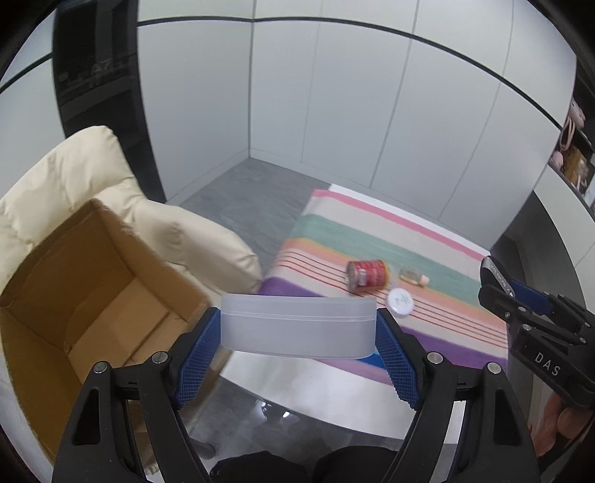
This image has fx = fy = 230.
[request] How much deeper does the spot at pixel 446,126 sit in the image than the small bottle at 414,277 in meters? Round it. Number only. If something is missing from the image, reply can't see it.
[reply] 0.43
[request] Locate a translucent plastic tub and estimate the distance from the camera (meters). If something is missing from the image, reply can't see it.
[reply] 298,325, 0.11m
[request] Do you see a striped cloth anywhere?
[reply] Yep.
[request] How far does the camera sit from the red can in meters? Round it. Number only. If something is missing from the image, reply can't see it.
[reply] 0.37
